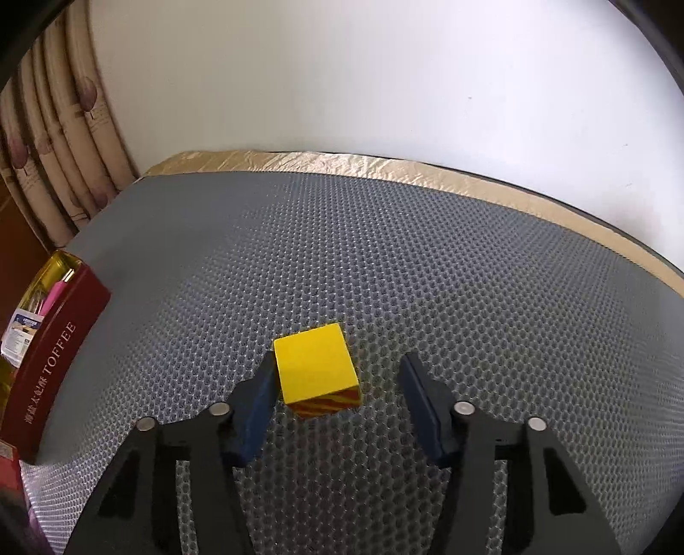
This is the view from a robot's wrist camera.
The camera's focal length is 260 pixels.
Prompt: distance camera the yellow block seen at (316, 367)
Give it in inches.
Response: 4.6 in

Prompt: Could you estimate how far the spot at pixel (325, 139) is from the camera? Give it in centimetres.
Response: 32.3 cm

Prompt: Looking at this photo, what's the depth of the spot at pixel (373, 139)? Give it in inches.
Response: 12.1 in

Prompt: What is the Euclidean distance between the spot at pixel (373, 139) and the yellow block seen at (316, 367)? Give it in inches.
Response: 12.2 in

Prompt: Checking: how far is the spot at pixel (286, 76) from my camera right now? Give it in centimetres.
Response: 25.7 cm

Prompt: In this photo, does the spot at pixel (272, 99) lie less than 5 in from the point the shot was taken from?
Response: No

